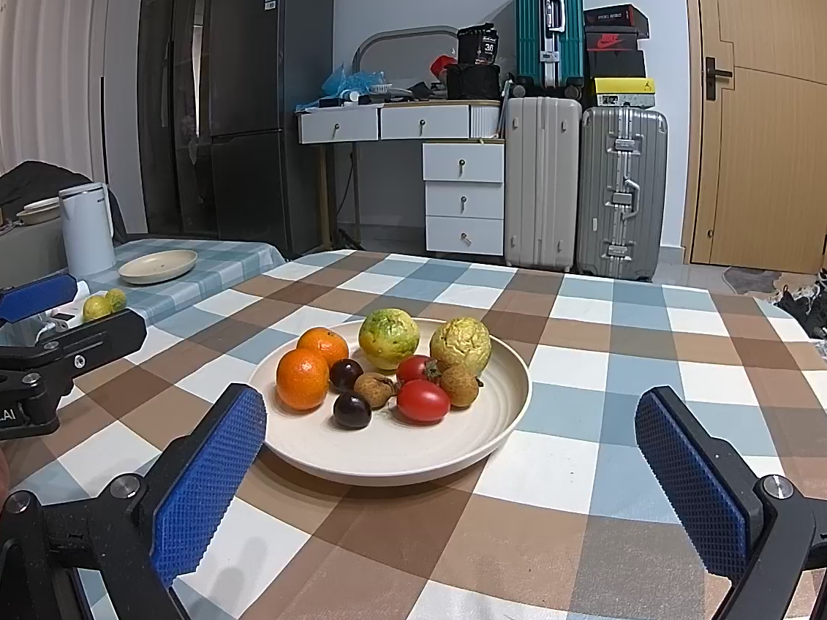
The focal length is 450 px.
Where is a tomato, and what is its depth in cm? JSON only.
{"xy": [423, 402], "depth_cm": 29.0}
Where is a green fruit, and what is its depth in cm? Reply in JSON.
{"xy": [387, 336], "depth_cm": 34.3}
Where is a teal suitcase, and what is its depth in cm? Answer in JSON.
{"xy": [549, 3], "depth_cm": 164.2}
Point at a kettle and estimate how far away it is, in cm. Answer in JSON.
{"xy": [86, 224], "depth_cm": 87.8}
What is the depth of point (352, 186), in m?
2.457
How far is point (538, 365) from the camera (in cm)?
37.6
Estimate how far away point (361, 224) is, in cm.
250.8
